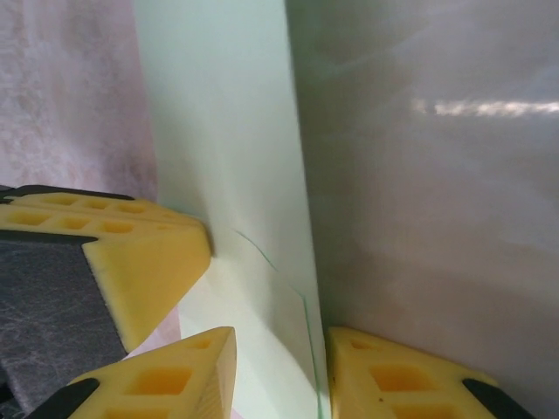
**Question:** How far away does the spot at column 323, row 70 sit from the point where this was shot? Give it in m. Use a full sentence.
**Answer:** The camera is separated from the spot at column 323, row 70 by 0.073 m.

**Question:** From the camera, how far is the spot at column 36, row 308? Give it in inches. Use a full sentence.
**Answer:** In camera coordinates, the spot at column 36, row 308 has a depth of 3.2 in.

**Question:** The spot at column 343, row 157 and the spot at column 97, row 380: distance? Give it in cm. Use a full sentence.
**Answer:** The distance of the spot at column 343, row 157 from the spot at column 97, row 380 is about 6.6 cm.

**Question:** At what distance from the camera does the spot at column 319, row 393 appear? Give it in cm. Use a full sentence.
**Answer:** In camera coordinates, the spot at column 319, row 393 has a depth of 9.4 cm.

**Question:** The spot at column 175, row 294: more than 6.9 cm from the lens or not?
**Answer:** yes

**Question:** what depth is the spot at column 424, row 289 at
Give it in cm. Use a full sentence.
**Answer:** The spot at column 424, row 289 is at a depth of 7.0 cm.

